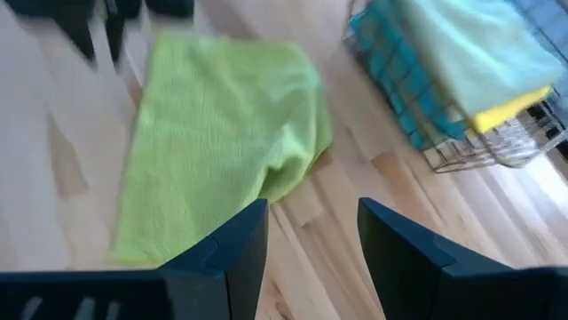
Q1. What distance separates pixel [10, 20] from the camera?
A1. 36.9 cm.

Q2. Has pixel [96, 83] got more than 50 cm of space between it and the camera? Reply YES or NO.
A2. NO.

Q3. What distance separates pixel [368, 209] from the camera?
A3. 9.5 cm.

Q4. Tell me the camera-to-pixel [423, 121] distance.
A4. 35.1 cm.

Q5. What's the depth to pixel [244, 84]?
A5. 39.0 cm.

